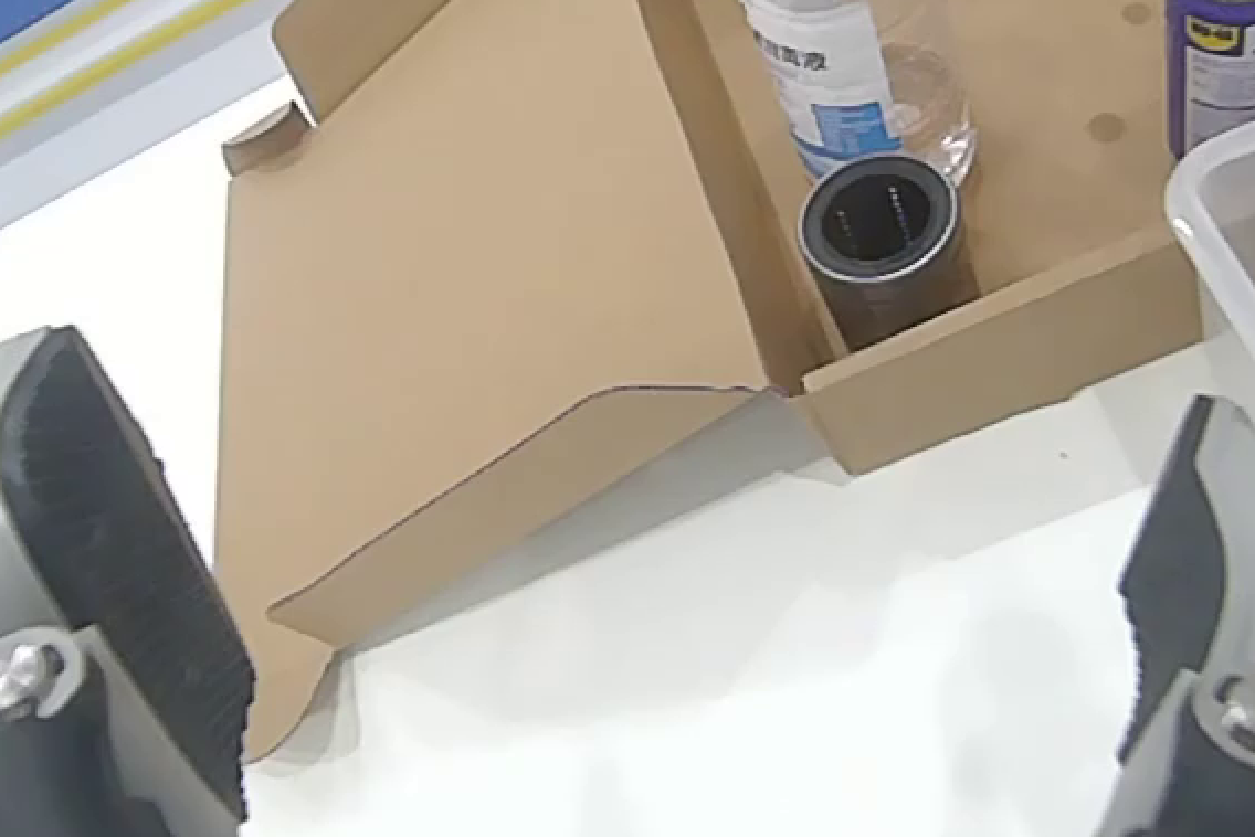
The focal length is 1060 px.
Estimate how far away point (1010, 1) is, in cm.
44.3
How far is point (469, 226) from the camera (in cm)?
44.5
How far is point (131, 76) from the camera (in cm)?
252.4
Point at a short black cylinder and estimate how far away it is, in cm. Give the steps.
Position in the image: (915, 261)
Opposite edges: (812, 273), (960, 210)
Apparent span = √((960 - 812)² + (273 - 210)²) = 161 px
True span ≈ 4.9 cm
Depth = focal length · true span / apparent span = 1060 · 4.9 / 161 = 32.3 cm
